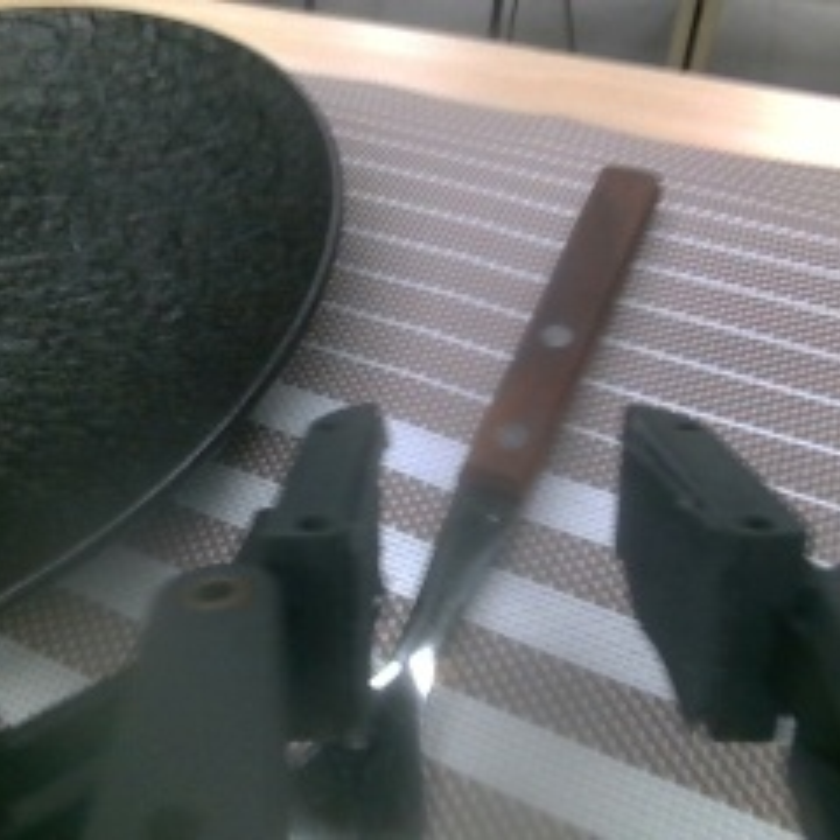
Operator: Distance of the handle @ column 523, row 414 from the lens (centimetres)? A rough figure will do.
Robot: 14cm
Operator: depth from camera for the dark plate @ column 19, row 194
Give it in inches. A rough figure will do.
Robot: 7in
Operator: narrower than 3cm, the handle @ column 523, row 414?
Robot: yes
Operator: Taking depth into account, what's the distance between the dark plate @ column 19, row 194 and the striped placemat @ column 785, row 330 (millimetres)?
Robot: 186mm
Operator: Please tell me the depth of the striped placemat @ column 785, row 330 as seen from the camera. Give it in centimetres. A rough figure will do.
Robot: 16cm
